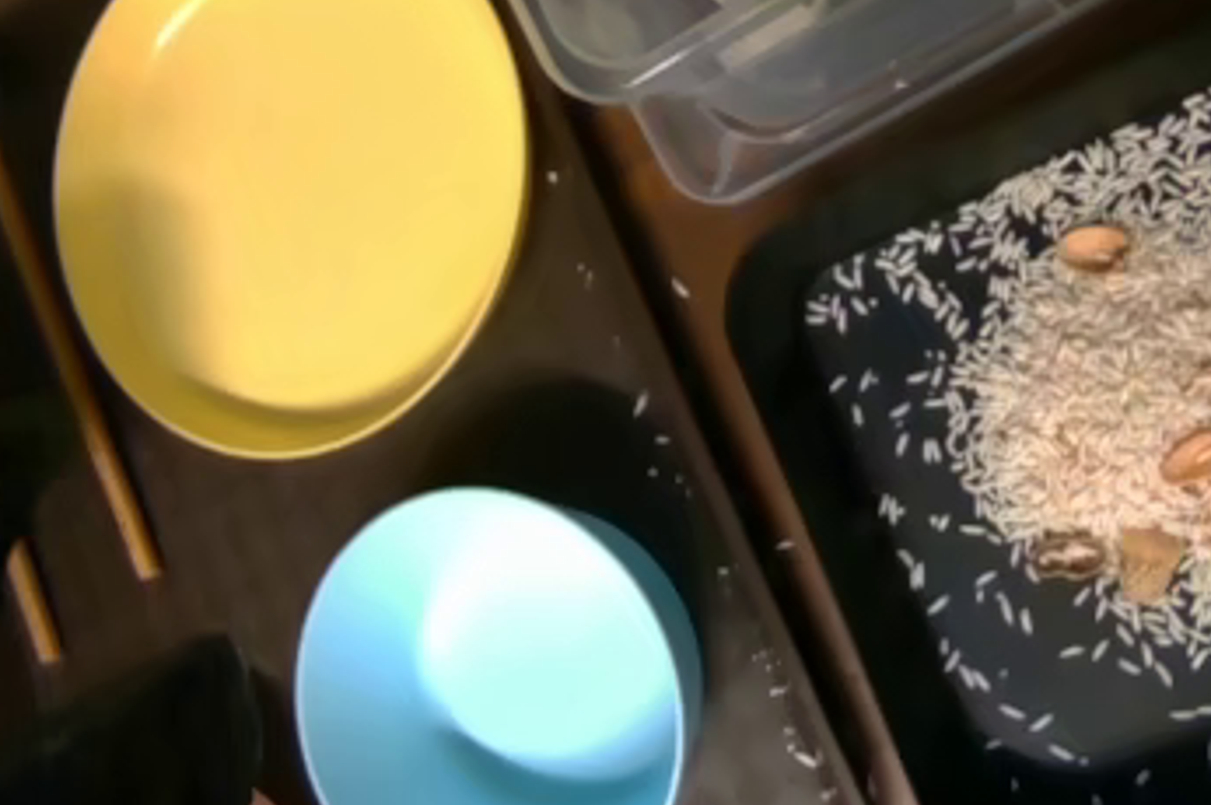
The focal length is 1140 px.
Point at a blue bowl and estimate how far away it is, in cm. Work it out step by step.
Position in the image: (495, 652)
Endpoints: (299, 659), (684, 764)
Apparent size = √((684 - 299)² + (764 - 659)²) = 399 px
Actual size ≈ 11.8 cm
Depth = focal length · actual size / apparent size = 1140 · 11.8 / 399 = 33.7 cm
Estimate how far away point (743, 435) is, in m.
0.336
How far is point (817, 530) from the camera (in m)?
0.315
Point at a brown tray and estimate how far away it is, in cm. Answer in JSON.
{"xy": [558, 418], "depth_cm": 35.3}
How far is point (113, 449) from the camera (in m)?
0.404
